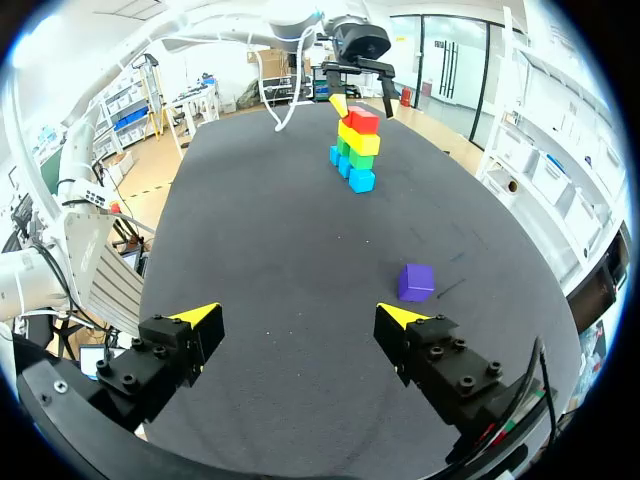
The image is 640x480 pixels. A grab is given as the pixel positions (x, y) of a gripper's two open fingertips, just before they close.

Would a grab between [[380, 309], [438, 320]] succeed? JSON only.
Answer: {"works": false, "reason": "misses"}

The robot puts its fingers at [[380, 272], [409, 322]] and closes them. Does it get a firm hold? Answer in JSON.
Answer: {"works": false, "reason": "slips"}

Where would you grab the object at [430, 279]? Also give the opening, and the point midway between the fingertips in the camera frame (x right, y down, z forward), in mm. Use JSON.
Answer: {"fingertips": [[405, 259], [418, 319]], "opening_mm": 74, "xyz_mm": [113, 59, 205]}

